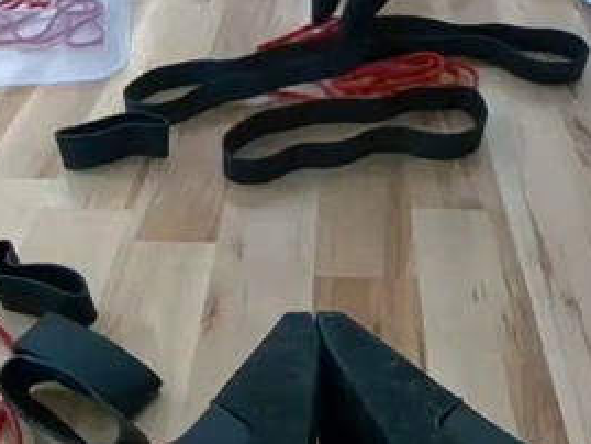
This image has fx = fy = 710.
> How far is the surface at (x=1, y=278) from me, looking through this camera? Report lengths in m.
0.277
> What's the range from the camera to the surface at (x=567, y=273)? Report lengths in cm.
30.5
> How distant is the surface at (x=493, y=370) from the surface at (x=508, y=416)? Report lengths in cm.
2.0
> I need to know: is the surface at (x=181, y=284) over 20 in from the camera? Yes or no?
No.
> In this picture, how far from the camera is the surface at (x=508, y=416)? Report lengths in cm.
24.9
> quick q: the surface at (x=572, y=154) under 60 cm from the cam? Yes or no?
Yes.
